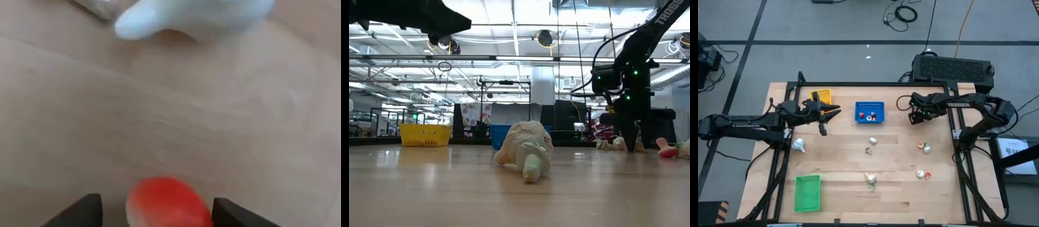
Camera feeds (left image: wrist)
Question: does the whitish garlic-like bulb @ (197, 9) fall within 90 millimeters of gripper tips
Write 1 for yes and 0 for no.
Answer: 1

